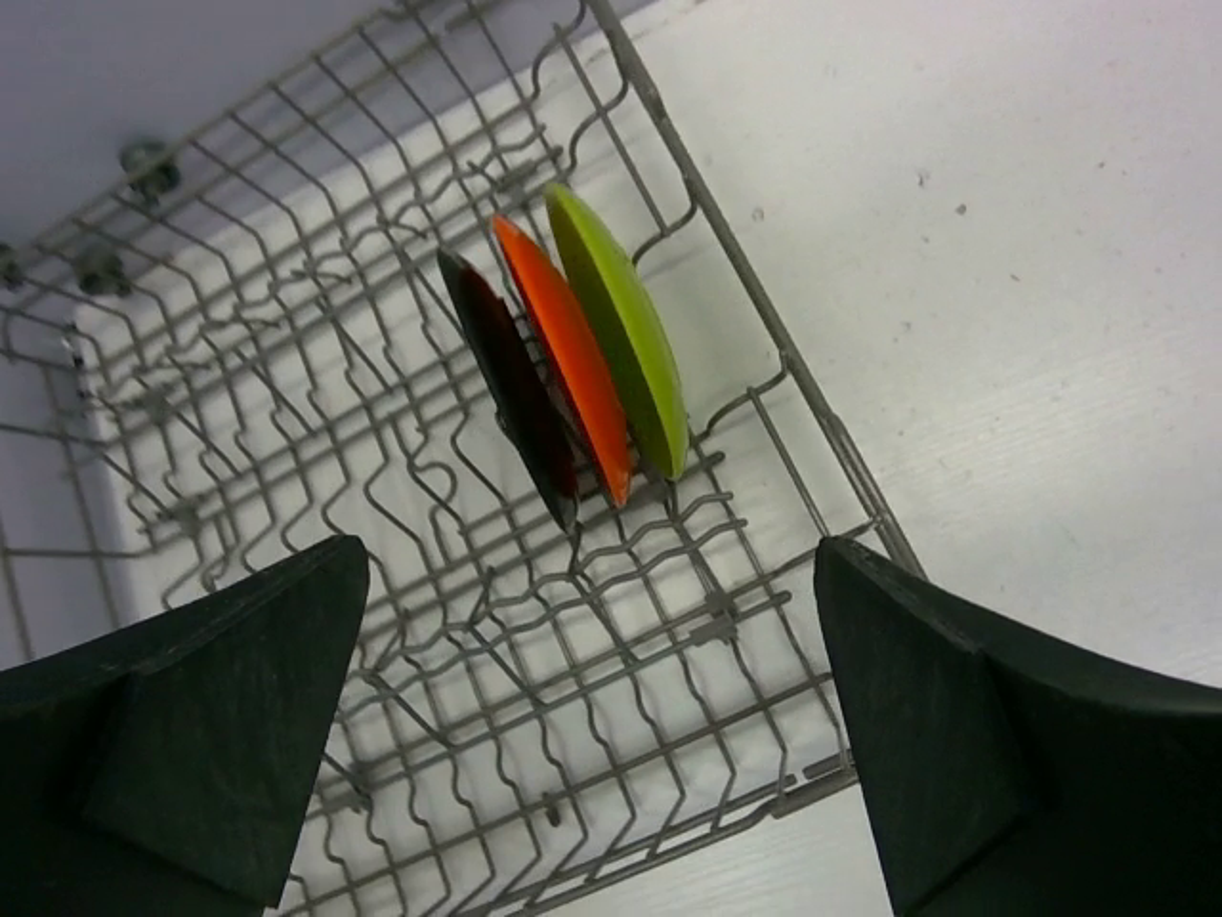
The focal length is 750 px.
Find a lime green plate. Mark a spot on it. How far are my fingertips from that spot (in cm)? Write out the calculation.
Where the fingertips would meet: at (586, 551), depth ≈ 14.9 cm
Lime green plate: at (621, 316), depth ≈ 28.5 cm
Forward = object depth - fingertip depth = 28.5 - 14.9 = 13.6 cm
Right of the fingertips ≈ 0.8 cm
Down from the fingertips ≈ -7.4 cm
Distance = √(forward² + right² + down²) = √(13.6² + 0.8² + (-7.4)²) = 15.5 cm
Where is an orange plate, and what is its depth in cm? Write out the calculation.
Location: (554, 310)
Opposite edges: (517, 228), (629, 476)
Span in the image = √((629 - 517)² + (476 - 228)²) = 272 px
Actual span ≈ 11.3 cm
Distance = focal length × actual span / span in the image = 750 × 11.3 / 272 = 31.2 cm
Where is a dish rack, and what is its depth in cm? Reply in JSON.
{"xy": [569, 715], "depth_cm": 40.6}
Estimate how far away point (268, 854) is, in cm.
10.8
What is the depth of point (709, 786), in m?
0.39
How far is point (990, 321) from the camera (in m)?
0.38
